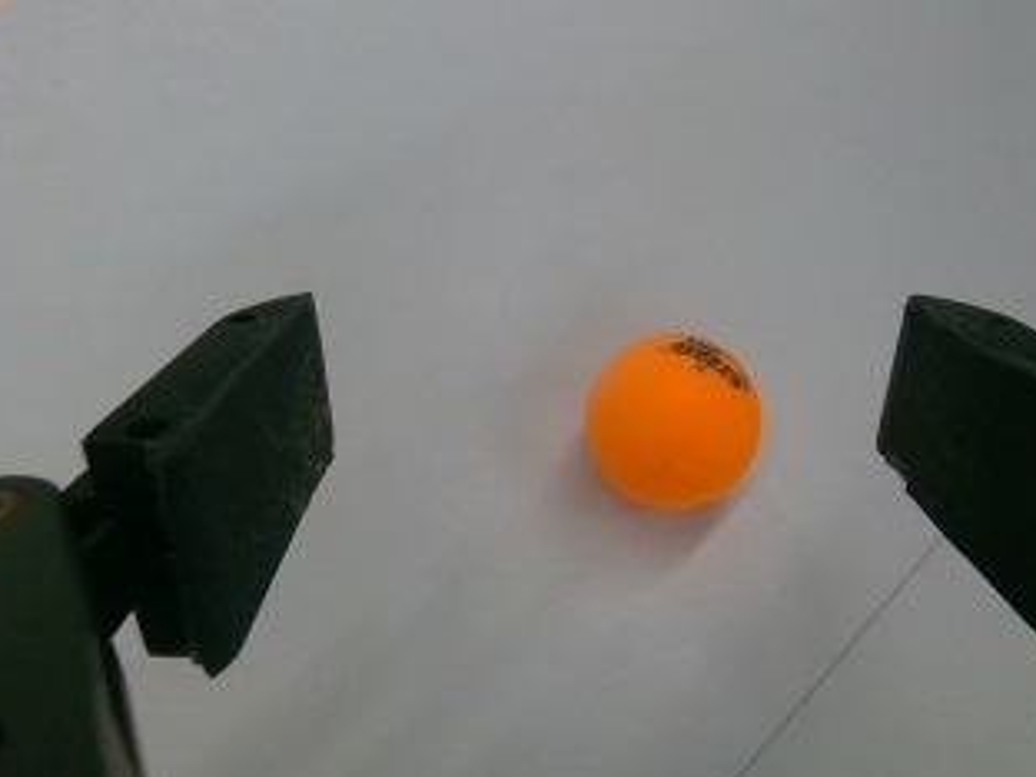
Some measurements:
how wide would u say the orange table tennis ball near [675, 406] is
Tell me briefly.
The estimated width of the orange table tennis ball near [675, 406] is 37 mm.
